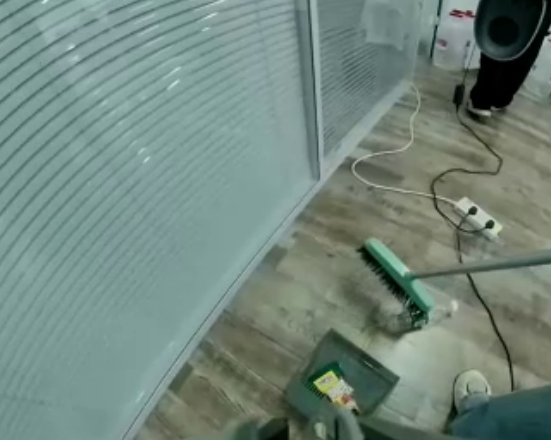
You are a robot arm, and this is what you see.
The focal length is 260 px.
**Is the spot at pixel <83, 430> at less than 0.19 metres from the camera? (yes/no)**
No

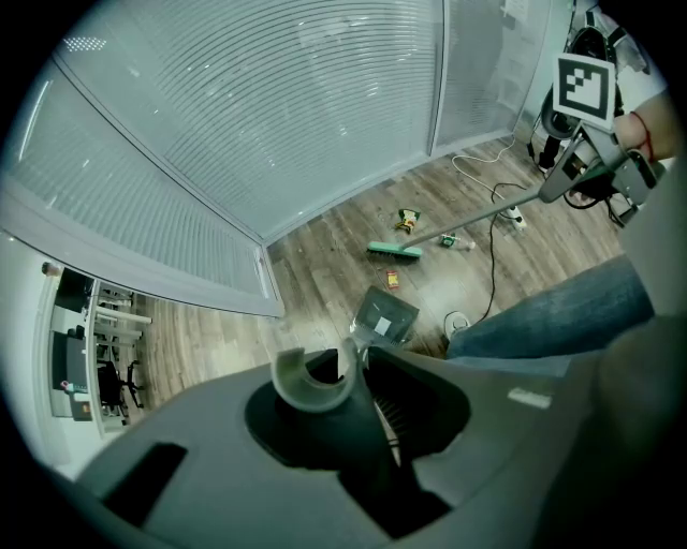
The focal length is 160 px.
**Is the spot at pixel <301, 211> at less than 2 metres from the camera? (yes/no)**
Yes

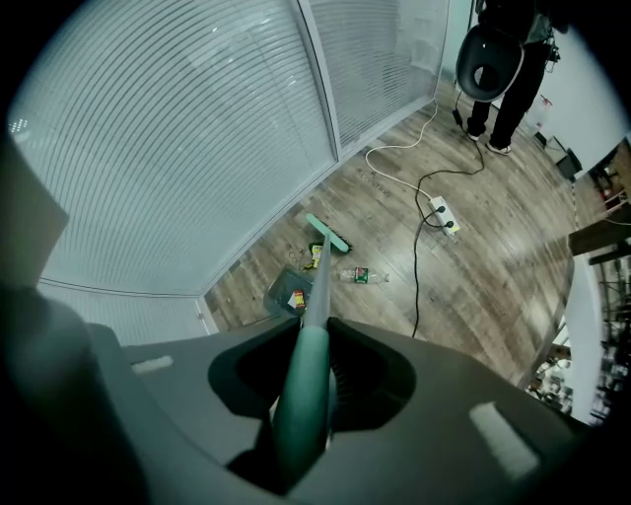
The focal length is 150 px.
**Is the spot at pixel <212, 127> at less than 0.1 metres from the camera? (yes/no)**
No

